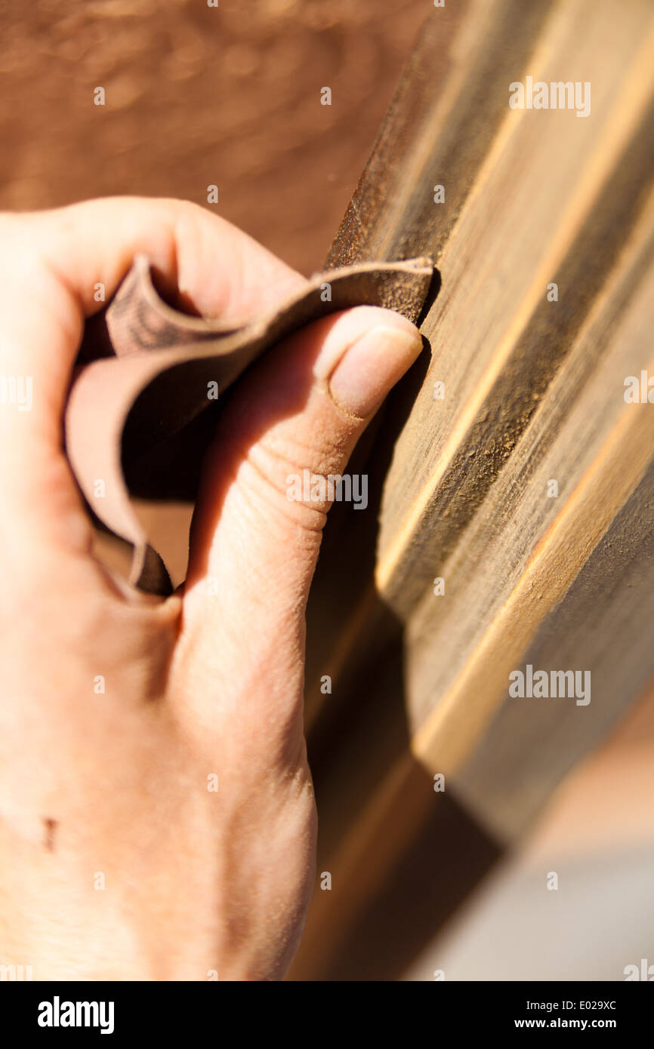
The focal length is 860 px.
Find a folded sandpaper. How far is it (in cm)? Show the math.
Location: (179, 388)
Edge pixels: (75, 473), (427, 259)
Span in the image = √((427 − 75)² + (473 − 259)²) = 412 px
True span ≈ 7.3 cm
Distance from the camera = focal length × true span / span in the image = 860 × 7.3 / 412 = 15.2 cm
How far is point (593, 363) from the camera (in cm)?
14.3
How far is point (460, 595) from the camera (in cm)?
18.4
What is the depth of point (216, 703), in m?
0.181
